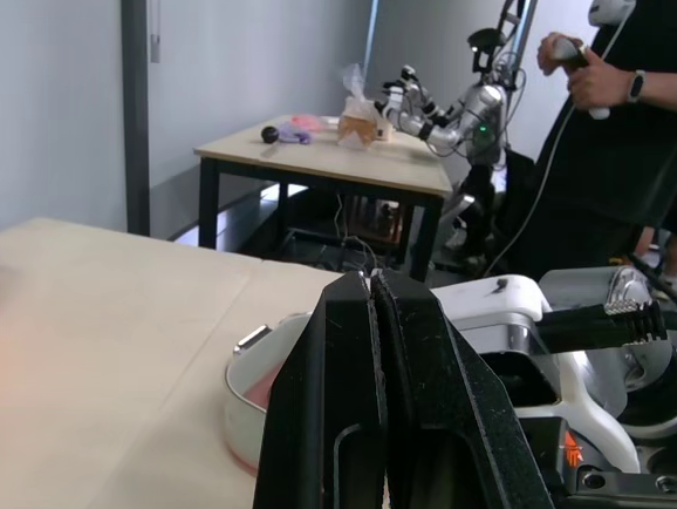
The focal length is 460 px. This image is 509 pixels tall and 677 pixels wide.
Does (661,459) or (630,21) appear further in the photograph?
(630,21)

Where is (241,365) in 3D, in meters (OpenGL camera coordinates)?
(-0.078, -0.089, -0.372)

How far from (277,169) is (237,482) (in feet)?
3.396

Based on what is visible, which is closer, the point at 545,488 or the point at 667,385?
the point at 545,488

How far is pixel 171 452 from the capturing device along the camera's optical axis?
364 millimetres

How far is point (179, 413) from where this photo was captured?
40.3 centimetres

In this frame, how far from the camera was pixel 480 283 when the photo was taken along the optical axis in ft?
0.495

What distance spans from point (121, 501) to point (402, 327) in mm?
341

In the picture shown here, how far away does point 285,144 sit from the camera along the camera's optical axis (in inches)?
60.06

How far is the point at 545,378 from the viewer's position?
139 mm

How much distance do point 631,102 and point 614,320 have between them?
0.960 metres

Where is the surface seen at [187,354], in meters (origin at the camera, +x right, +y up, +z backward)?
(-0.157, -0.105, -0.479)

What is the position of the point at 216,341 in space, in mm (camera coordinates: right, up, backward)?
(-135, -97, -508)

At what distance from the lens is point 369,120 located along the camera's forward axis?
1641 millimetres

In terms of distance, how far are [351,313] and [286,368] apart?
0.014 m

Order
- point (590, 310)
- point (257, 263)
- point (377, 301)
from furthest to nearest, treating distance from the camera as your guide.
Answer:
point (257, 263) → point (590, 310) → point (377, 301)

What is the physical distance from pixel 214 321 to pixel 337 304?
49.6 centimetres

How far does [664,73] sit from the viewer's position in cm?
88.0

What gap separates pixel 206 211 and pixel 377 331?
1.363 meters

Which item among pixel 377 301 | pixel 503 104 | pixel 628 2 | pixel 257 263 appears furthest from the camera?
pixel 503 104

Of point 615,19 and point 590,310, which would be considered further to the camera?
point 615,19

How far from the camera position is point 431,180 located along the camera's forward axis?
1346 mm

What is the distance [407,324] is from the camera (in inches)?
2.82
